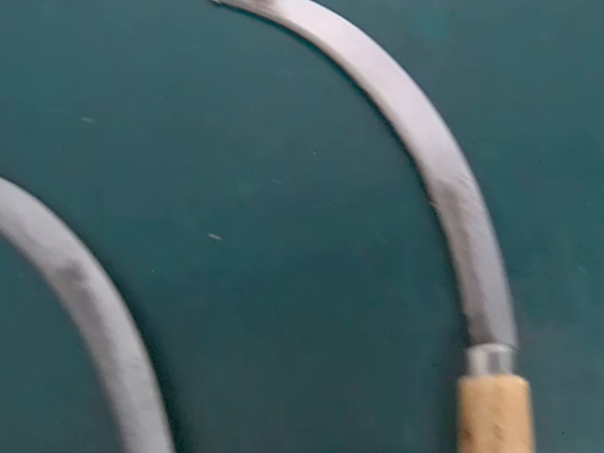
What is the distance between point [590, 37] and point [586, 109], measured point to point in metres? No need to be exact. ~0.03 meters
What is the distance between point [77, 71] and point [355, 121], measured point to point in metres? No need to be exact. ~0.10 meters
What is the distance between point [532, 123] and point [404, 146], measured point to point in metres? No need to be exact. ~0.05 meters
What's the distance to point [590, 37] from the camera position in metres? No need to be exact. 0.22 meters.
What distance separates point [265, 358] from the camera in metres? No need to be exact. About 0.20 meters from the camera.
